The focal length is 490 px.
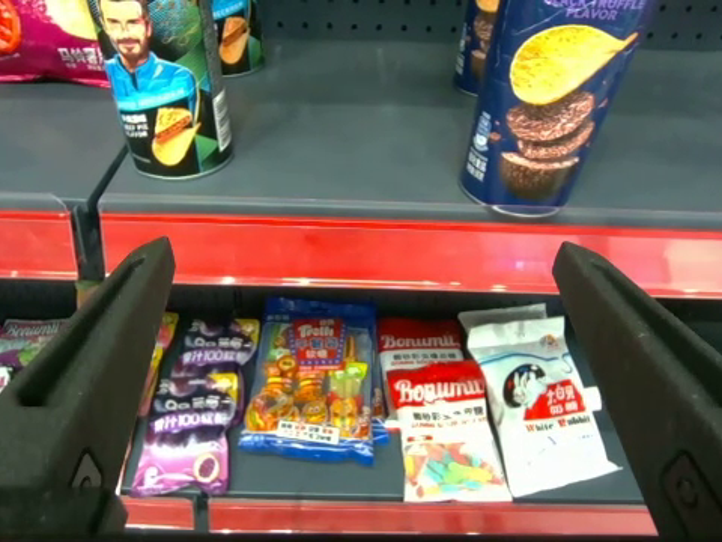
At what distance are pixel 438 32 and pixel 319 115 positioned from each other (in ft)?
0.663

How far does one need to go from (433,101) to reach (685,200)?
18.7cm

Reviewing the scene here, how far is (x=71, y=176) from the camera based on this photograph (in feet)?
0.967

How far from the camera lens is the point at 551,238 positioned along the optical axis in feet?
0.932

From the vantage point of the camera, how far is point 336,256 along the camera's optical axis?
28.0cm

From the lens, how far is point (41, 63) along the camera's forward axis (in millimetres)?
373

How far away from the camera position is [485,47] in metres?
0.382

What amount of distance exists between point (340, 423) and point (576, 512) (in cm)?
28.9

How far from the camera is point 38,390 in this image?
0.075 metres

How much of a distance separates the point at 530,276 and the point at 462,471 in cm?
37.6

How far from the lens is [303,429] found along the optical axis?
23.03 inches

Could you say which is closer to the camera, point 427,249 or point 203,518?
point 427,249

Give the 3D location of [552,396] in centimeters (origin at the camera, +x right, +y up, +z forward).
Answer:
(24.0, -15.8, 63.5)

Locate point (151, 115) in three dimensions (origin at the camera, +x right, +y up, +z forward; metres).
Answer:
(-0.118, 0.087, 0.270)

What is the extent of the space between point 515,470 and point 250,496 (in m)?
0.313

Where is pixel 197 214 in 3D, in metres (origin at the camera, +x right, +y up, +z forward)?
(-0.092, 0.032, 0.273)

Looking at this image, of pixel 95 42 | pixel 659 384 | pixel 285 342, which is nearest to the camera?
pixel 659 384

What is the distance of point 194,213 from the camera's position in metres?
0.274

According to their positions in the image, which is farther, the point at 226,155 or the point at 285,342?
the point at 285,342

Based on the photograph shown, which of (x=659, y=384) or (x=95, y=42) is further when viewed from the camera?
(x=95, y=42)

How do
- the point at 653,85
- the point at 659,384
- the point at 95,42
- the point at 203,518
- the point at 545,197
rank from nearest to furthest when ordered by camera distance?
1. the point at 659,384
2. the point at 545,197
3. the point at 95,42
4. the point at 653,85
5. the point at 203,518

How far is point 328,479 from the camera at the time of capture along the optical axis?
571 mm
